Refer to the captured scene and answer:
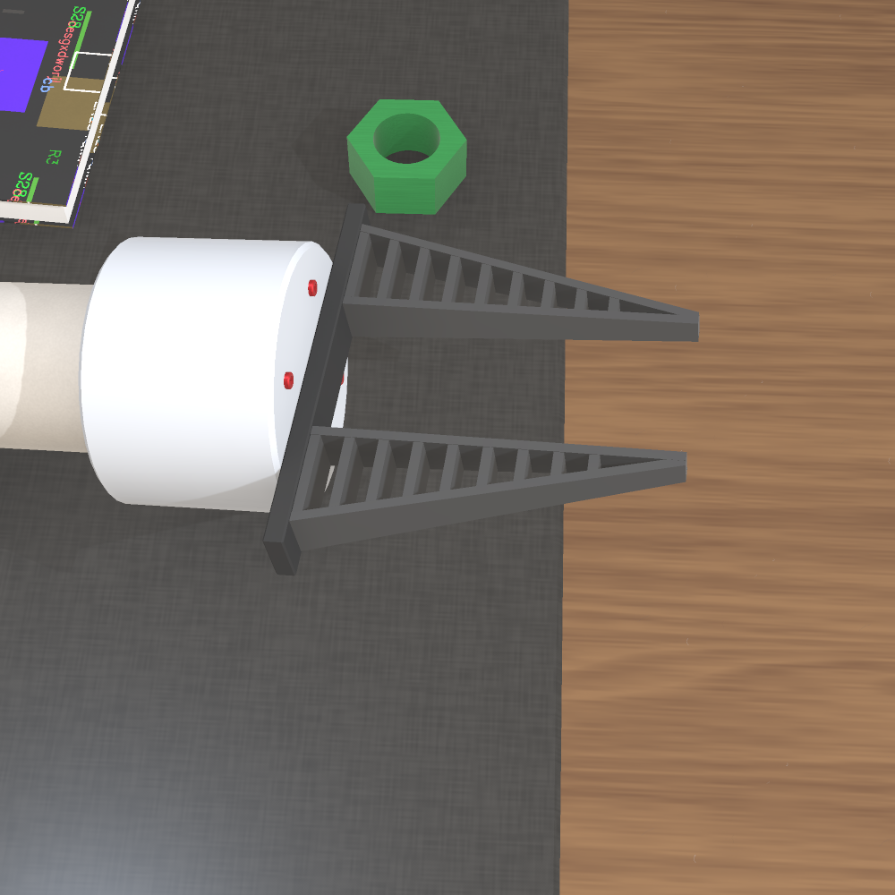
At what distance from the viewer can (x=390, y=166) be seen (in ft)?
1.986

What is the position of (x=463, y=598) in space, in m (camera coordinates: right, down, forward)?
(0.005, 0.049, 0.536)

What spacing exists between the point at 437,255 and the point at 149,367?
0.328 feet

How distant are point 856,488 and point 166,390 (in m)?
0.949

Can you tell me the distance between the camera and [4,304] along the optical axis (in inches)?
19.37

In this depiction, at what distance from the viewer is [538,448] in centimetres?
46.0

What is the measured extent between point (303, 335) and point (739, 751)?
0.805 metres

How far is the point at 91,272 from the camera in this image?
606 mm

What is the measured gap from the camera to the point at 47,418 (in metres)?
0.488

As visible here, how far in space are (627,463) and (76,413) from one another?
6.35 inches

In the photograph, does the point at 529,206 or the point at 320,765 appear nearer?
the point at 320,765

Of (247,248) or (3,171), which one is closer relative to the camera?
(247,248)

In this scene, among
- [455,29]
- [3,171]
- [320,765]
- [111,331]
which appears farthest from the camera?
[455,29]

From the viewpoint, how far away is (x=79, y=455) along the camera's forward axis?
1.852 ft

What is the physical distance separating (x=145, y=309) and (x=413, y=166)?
17.1 centimetres

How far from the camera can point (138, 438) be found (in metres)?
0.466

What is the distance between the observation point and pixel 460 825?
496 mm

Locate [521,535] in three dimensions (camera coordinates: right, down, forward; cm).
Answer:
(2.4, 2.9, 54.8)

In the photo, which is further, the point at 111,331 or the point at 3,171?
the point at 3,171

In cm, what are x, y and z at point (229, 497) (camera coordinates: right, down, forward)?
(-6.3, 1.4, 47.8)

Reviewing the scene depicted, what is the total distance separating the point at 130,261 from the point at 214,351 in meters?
0.043

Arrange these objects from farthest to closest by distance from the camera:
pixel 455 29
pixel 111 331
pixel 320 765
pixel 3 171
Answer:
pixel 455 29 > pixel 3 171 > pixel 320 765 > pixel 111 331

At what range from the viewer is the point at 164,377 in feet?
1.507
